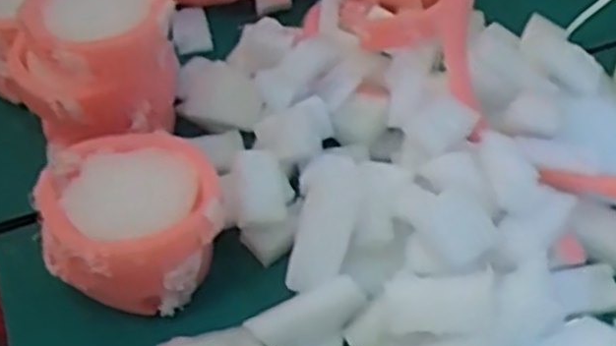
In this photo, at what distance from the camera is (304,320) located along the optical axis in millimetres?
451

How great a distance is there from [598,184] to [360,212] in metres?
0.156

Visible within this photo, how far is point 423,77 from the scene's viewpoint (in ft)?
1.929

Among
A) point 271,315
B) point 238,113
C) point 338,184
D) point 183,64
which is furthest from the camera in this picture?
point 183,64

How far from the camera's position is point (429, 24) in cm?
60.6

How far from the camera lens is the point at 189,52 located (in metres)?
0.656

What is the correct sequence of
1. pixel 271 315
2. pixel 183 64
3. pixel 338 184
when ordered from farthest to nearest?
pixel 183 64 → pixel 338 184 → pixel 271 315

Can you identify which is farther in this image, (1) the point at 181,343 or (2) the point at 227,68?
(2) the point at 227,68

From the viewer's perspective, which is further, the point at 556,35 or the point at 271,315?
the point at 556,35

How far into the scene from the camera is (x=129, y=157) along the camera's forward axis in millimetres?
482

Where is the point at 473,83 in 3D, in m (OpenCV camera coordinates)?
(0.120, -0.065, 0.572)

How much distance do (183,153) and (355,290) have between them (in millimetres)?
136

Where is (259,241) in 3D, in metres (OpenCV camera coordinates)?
(-0.032, 0.045, 0.510)

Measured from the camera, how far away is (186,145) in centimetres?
49.4

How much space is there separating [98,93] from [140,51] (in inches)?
1.59

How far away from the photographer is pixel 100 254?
42.0cm

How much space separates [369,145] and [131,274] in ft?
0.703

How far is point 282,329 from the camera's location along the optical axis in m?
0.448

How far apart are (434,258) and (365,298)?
0.163 ft

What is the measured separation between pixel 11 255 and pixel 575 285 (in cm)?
37.4

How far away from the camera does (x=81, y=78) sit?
49.4 cm

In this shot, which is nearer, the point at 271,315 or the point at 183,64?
the point at 271,315

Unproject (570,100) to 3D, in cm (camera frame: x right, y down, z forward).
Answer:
(18.9, -5.2, 57.3)
